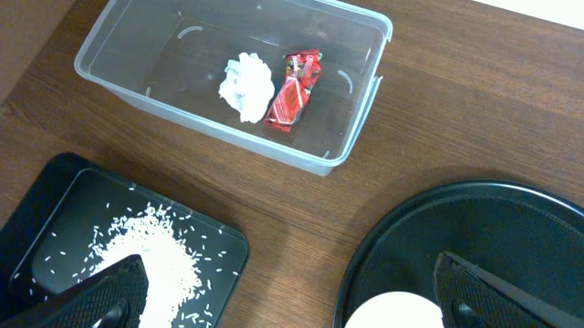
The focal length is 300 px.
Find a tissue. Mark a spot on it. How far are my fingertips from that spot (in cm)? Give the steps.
Where the fingertips would meet: pixel (289, 269), depth ~ 9.5 cm
Tissue: pixel (246, 89), depth ~ 37.4 cm
Ahead = object depth - fingertip depth = 37.4 - 9.5 = 27.9 cm
Right of the fingertips ~ -5.6 cm
Down from the fingertips ~ -12.9 cm
Total distance = sqrt(ahead**2 + right**2 + down**2) = sqrt(27.9**2 + (-5.6)**2 + (-12.9)**2) = 31.2 cm
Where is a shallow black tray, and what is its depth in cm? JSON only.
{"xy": [499, 222], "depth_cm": 35.2}
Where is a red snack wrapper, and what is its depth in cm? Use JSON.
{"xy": [303, 62], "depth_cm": 39.6}
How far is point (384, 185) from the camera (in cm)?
37.4
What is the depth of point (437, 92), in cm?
40.9
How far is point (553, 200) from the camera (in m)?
0.34
